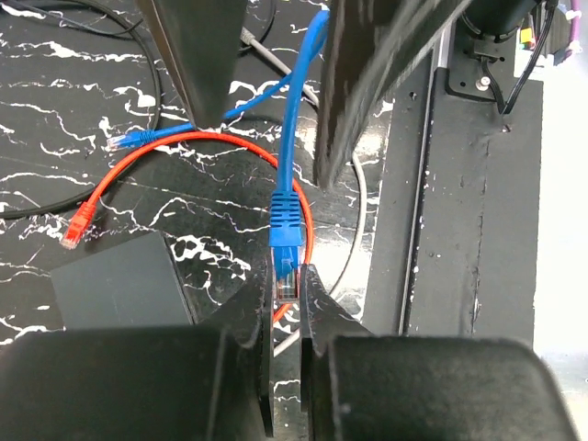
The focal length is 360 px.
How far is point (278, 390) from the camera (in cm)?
31.9
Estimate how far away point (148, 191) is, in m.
0.349
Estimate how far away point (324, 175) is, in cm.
10.8
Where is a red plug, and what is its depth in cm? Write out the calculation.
Location: (80, 220)
Opposite edges: (65, 247), (91, 204)
Span in pixels = √((91 - 65)² + (247 - 204)²) = 50 px
True span ≈ 4.5 cm
Depth = focal length · true span / span in pixels = 360 · 4.5 / 50 = 32.4 cm
